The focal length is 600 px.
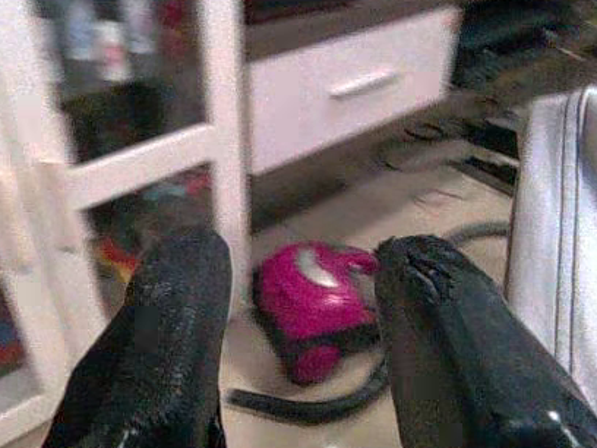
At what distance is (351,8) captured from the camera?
3.370 ft

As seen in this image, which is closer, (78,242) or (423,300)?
(423,300)

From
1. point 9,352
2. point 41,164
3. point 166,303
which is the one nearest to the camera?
point 166,303

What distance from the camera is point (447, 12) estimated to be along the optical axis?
46.35 inches

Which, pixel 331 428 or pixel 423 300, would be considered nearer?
pixel 423 300

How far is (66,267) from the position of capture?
2.665 feet

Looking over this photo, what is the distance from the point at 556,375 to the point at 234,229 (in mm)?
953

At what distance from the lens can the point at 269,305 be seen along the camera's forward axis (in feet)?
3.482

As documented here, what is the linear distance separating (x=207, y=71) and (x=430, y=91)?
579 millimetres

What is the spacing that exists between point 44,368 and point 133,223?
252 mm

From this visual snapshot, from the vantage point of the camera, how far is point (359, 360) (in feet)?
3.590

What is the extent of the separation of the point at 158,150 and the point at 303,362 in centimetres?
42.7

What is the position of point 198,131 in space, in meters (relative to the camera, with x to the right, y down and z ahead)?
(-0.147, -0.136, 0.867)

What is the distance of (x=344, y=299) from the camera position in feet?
3.345

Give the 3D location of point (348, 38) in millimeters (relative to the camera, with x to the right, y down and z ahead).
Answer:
(86, -317, 1025)

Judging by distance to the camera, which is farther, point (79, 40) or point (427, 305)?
point (79, 40)

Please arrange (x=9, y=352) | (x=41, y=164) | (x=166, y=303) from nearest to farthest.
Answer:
(x=166, y=303) < (x=41, y=164) < (x=9, y=352)

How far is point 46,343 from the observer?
33.25 inches

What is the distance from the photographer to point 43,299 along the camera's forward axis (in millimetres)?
810

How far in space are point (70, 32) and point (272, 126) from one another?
363 millimetres

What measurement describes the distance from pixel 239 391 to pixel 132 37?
1.959 ft

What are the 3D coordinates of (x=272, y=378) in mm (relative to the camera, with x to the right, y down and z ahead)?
(-46, 272, 1058)

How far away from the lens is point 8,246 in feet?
2.429
